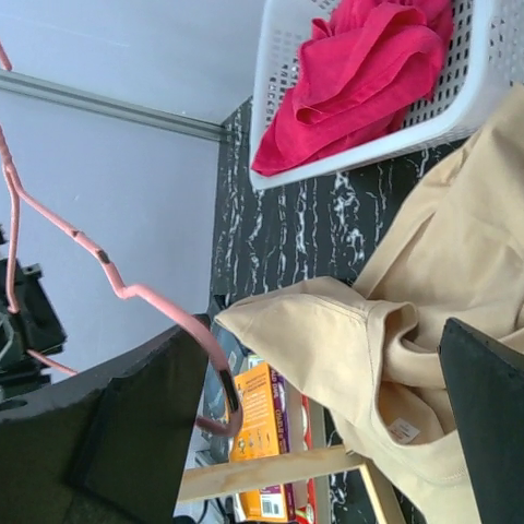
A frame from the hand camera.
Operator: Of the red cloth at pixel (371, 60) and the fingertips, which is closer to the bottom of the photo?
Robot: The fingertips
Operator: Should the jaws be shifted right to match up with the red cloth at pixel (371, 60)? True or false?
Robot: True
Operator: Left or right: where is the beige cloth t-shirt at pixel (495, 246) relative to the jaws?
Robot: right
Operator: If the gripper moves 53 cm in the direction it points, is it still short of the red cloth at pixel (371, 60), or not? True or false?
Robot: False
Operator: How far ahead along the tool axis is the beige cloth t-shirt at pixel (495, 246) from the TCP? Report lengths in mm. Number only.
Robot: 139
